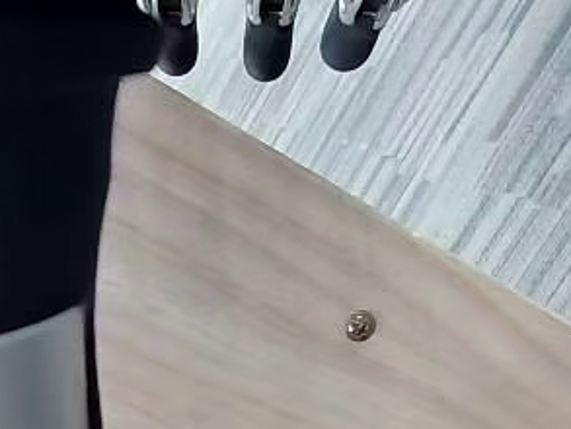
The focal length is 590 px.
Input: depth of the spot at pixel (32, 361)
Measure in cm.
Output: 5.6 cm
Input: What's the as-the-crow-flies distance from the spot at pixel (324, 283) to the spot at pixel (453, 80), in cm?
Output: 107.4 cm
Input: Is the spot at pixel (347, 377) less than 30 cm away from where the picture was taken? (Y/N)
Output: Y
